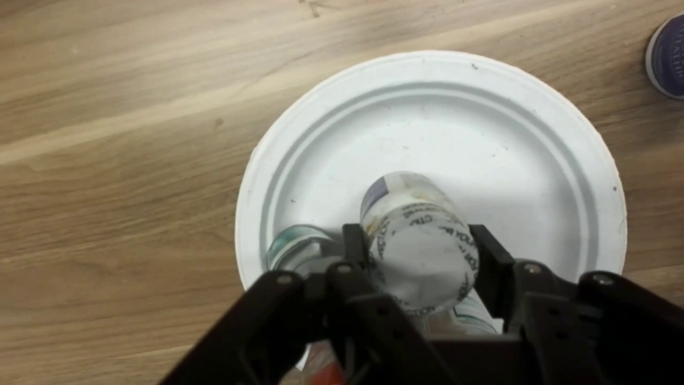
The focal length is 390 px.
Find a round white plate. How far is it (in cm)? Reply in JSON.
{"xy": [464, 142], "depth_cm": 22.7}
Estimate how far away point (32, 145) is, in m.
0.262
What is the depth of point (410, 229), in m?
0.140
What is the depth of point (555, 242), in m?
0.230
